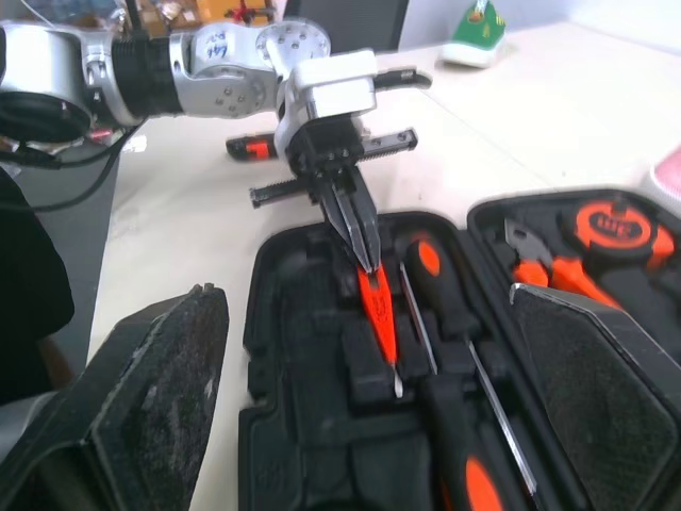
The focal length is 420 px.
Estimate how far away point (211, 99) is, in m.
0.315
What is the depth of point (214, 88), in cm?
30.7
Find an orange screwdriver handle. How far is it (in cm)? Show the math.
Location: (530, 272)
Opposite edges: (513, 273), (546, 273)
Apparent size = 546 - 513 = 33 px
Real size: about 2.0 cm
Depth = focal length * real size / apparent size = 420 * 2.0 / 33 = 25.5 cm
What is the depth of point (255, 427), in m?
0.198
